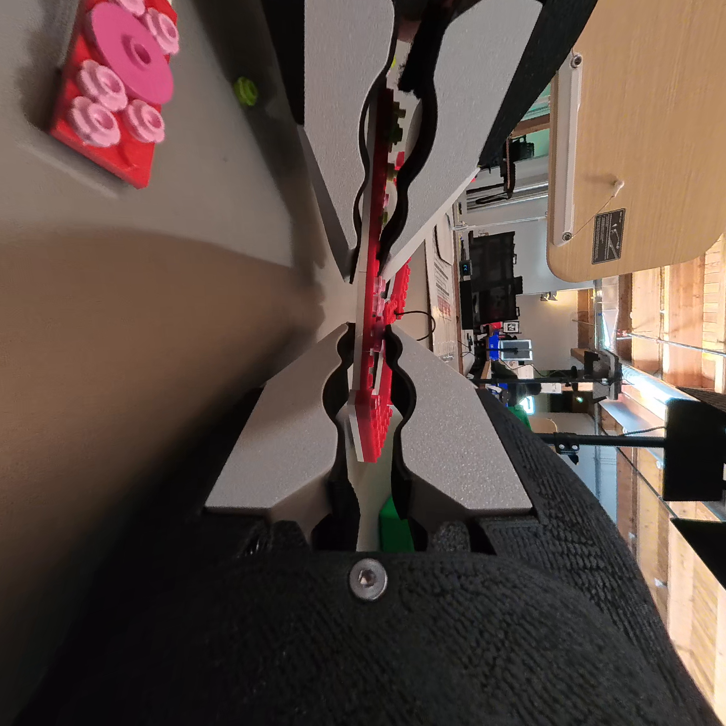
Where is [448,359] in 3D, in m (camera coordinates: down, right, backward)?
(-0.005, 0.133, -0.497)

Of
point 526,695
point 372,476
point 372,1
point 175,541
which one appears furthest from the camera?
point 372,476

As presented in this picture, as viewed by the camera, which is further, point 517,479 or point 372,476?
point 372,476

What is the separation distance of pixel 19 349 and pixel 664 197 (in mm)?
632

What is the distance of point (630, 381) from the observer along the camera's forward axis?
4.652m

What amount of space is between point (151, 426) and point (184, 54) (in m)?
0.101

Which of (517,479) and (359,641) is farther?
(517,479)

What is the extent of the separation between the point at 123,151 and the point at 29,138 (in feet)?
0.046

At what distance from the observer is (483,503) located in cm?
6.5

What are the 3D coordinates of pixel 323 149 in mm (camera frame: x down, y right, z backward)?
(-72, -13, -107)

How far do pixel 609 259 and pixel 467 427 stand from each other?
1.752ft

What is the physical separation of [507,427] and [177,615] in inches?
2.95

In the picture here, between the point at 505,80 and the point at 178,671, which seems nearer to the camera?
the point at 178,671

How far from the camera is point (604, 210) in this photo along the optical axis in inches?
17.00

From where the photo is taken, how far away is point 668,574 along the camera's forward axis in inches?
193.47

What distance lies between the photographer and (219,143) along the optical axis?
100 mm

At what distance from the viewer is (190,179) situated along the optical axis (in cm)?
9.0

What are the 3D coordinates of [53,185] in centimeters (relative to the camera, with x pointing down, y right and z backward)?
(-3.4, -5.9, -6.3)

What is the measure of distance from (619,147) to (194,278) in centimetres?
54.8

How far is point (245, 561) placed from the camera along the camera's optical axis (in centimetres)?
5.4

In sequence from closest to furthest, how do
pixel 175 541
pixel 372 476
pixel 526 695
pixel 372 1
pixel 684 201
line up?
1. pixel 526 695
2. pixel 175 541
3. pixel 372 1
4. pixel 372 476
5. pixel 684 201

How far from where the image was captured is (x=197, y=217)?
9.2 centimetres

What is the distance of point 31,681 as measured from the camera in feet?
0.194
